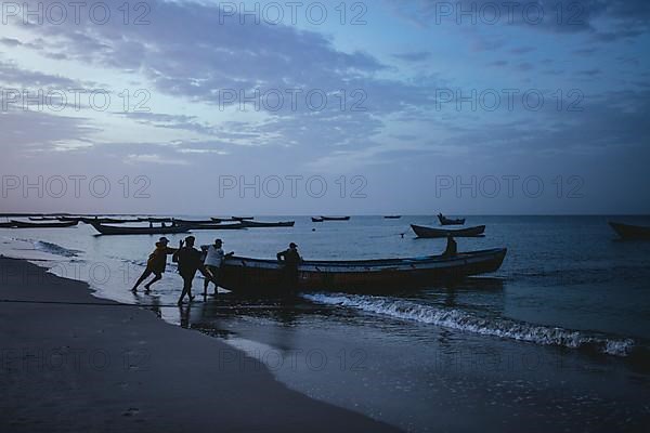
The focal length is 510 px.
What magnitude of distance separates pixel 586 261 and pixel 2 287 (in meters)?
34.3

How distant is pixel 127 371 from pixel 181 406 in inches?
63.3

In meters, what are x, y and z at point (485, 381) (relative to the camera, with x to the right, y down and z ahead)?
(2.21, 2.27, 7.04)

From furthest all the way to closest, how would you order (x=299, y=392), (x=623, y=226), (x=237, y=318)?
(x=623, y=226), (x=237, y=318), (x=299, y=392)

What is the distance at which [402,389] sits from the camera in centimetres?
654

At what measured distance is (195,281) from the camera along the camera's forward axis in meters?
20.5

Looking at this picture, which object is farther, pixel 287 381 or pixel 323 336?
pixel 323 336

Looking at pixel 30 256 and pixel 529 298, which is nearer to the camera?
pixel 529 298

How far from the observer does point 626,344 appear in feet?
31.0

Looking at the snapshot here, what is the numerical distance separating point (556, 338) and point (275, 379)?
630 centimetres

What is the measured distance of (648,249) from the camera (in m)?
48.2

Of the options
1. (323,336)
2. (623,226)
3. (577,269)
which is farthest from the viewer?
(623,226)

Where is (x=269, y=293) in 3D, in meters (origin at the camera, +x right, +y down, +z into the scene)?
(-1.89, 2.62, 17.33)

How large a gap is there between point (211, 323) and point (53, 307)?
3.93m

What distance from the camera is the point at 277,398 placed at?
594 cm

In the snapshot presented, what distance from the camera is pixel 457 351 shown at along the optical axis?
29.8 feet

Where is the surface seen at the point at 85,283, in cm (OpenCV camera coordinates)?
(-839, 233, 1791)

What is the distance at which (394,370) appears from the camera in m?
7.45

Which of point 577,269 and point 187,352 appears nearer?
point 187,352

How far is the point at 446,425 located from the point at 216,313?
850 centimetres

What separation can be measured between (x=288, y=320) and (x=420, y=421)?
6888 mm

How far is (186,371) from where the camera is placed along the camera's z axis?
6.89 meters

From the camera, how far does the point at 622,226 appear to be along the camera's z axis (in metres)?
62.7
